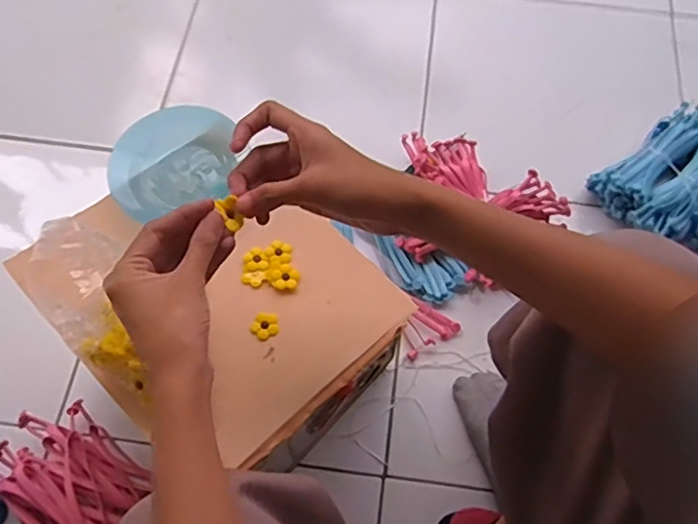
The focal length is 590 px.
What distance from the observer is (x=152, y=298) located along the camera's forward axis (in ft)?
1.165

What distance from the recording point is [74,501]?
2.066ft

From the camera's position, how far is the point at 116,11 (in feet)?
3.210

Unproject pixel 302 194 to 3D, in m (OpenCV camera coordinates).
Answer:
(-0.030, -0.043, 0.380)

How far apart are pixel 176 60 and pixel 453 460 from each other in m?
0.701

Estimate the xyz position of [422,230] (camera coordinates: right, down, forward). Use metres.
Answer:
(0.047, -0.020, 0.379)

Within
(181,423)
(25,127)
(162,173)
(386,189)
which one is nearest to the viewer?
(181,423)

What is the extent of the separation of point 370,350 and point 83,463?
38.7 cm

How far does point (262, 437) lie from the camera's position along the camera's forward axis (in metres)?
0.462

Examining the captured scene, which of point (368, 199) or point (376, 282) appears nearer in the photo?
point (368, 199)

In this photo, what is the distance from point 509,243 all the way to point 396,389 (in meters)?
0.401

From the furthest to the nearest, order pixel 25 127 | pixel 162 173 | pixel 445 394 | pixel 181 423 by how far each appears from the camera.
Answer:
pixel 25 127
pixel 445 394
pixel 162 173
pixel 181 423

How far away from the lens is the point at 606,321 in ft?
1.157

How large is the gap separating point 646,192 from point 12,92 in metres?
0.931

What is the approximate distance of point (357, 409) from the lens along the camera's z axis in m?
0.720

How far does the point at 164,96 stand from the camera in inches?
35.47

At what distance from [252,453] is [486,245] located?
24.2cm

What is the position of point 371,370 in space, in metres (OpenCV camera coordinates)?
(0.025, 0.123, 0.667)

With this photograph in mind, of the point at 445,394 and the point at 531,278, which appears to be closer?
the point at 531,278

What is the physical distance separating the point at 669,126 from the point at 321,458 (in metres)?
0.644

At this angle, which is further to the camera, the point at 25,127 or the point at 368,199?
the point at 25,127

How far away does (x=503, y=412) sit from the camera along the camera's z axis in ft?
1.422

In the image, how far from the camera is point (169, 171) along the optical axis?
0.561 meters
